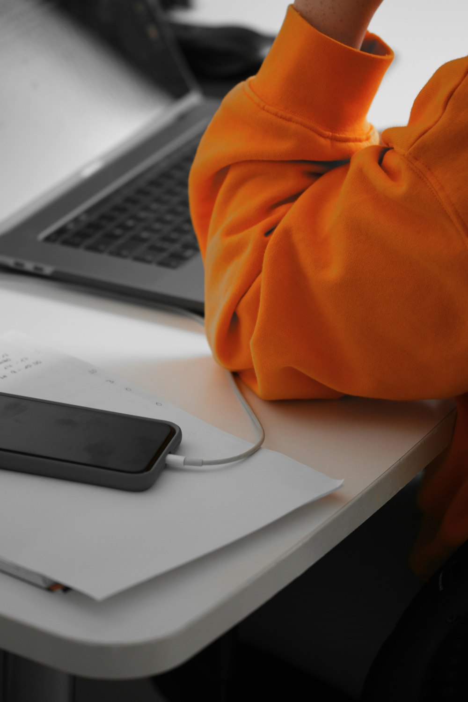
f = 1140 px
What distance separates the ribbed cuff from the camera? (Unit: mm) No need to be exact. Reply in plain English. Approximately 881 millimeters.
The ribbed cuff width? (Unit: mm) No need to be exact. Reply in plain English. Something like 90 millimeters.
